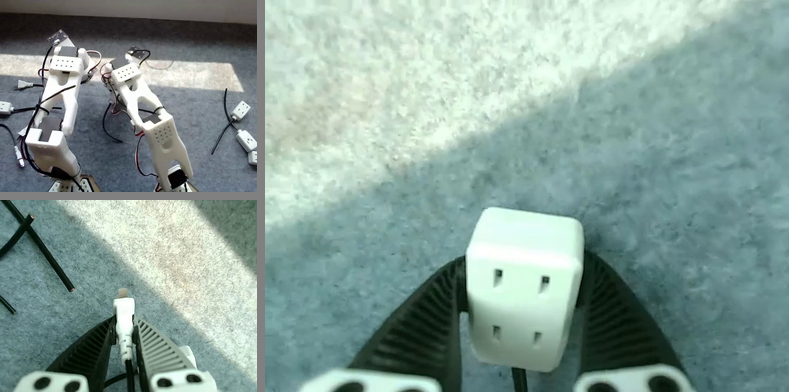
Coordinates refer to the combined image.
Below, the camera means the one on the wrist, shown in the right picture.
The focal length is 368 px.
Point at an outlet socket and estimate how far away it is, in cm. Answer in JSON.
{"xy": [526, 245], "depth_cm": 9.9}
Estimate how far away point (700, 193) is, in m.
0.12
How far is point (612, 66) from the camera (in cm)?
11.1
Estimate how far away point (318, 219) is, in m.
0.14
